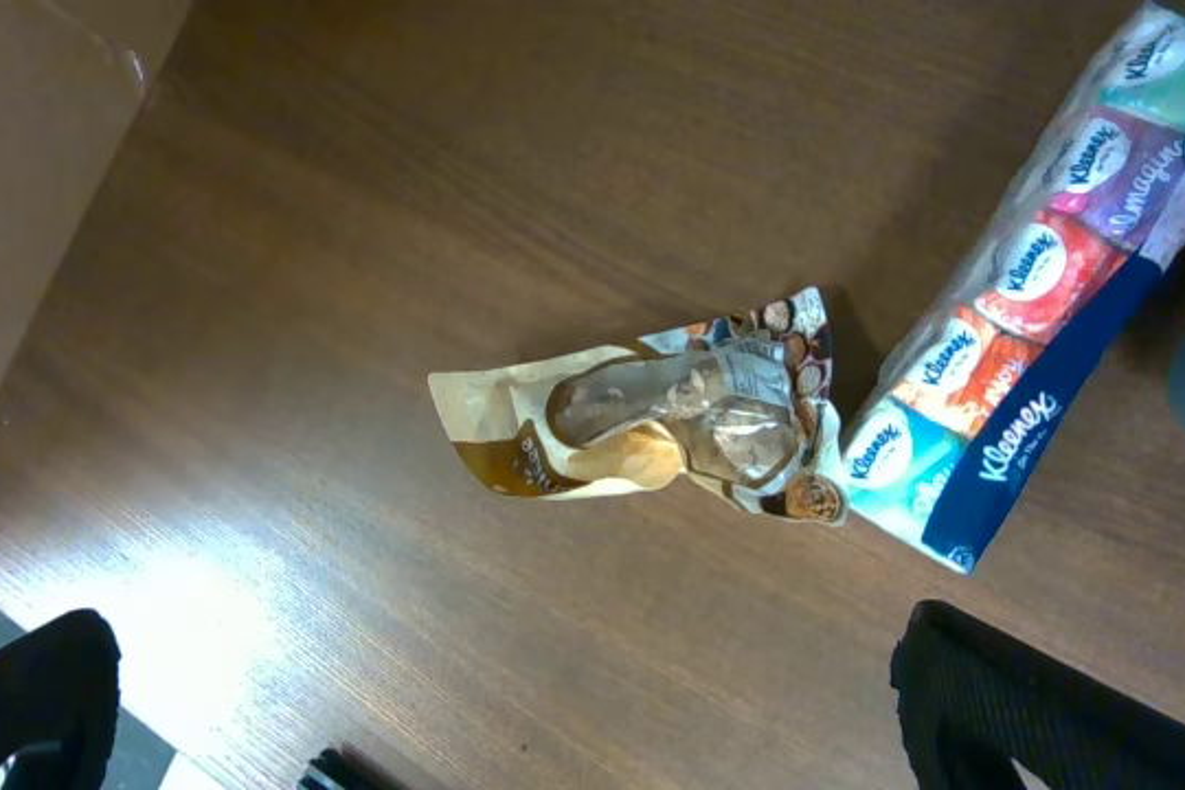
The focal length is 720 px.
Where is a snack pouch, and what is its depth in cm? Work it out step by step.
Position in the image: (696, 402)
Endpoints: (483, 483), (830, 405)
Apparent size = sqrt((830 - 483)^2 + (483 - 405)^2) = 356 px
Physical size: about 18.0 cm
Depth = focal length * physical size / apparent size = 720 * 18.0 / 356 = 36.4 cm
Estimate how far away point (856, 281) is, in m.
0.395
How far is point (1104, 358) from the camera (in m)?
0.362
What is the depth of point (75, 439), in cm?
50.9
